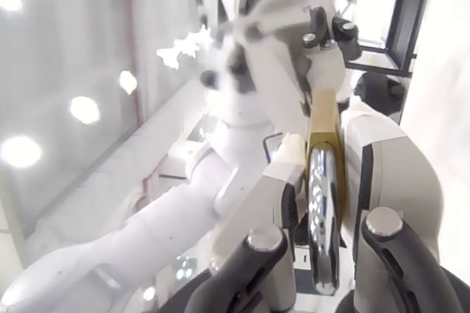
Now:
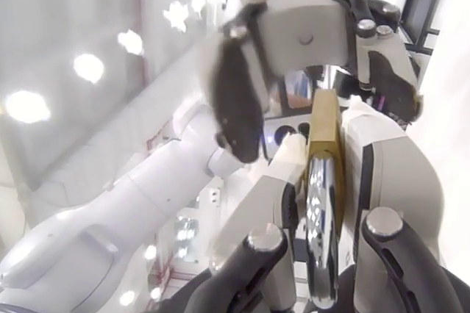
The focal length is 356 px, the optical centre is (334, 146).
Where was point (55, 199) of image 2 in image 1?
[50, 243]
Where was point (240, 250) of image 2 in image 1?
on the gripper
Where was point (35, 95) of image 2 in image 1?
[30, 139]
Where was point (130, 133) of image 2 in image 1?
[126, 172]
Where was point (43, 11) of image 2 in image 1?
[38, 57]
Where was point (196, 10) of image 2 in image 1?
[189, 49]
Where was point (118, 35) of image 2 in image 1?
[114, 76]
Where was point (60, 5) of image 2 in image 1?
[55, 50]
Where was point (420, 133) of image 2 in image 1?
hidden
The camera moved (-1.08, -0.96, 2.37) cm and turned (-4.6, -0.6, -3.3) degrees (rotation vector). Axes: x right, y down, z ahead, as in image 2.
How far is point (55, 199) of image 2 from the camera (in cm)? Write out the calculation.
Match in image 1: (50, 243)
Lens distortion: too large to triangulate
Estimated depth ≈ 403.4 cm
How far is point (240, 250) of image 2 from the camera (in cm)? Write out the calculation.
Match in image 1: it moves with the camera, so can't triangulate
Estimated depth ≈ 8.6 cm
